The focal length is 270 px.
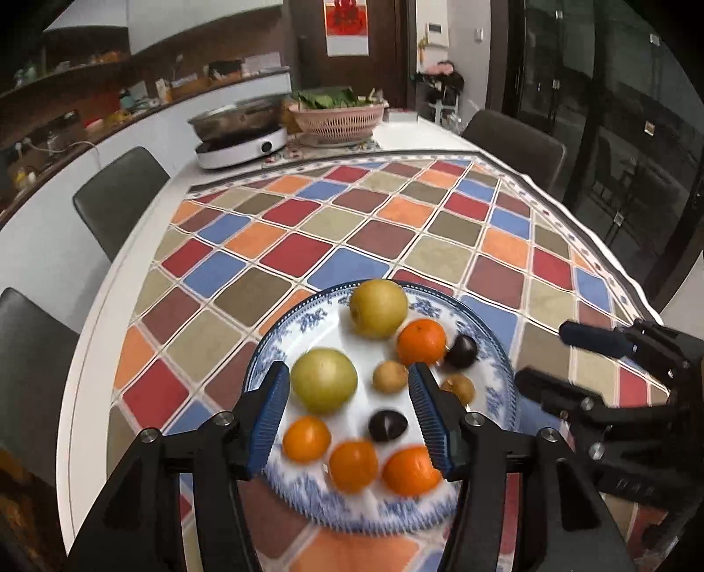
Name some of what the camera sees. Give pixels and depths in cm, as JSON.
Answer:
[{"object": "steel pan", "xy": [236, 120], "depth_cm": 47.1}, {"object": "blue-and-white plate", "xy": [493, 348], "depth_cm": 20.8}]

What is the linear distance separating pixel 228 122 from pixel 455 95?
1.824m

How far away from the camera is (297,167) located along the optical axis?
515 mm

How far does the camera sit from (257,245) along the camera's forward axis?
33.9 cm

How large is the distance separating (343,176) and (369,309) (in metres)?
0.349

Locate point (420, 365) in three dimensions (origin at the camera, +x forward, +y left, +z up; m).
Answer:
(0.112, -0.031, -0.029)

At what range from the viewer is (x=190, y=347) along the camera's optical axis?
23.8 centimetres

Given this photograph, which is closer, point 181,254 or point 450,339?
point 450,339

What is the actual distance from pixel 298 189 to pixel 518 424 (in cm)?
45.8

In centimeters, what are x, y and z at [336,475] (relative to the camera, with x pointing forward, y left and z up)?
(14.4, 0.8, -11.0)

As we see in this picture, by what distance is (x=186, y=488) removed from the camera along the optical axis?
0.148 m

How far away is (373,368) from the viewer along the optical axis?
0.215 metres

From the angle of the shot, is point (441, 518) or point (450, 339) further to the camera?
point (450, 339)

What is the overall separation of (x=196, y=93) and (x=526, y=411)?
6.627 feet

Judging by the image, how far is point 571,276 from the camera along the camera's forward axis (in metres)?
0.280

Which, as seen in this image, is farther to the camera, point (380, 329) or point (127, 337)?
point (127, 337)

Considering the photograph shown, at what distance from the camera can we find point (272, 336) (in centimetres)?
22.9

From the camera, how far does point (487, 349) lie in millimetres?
209
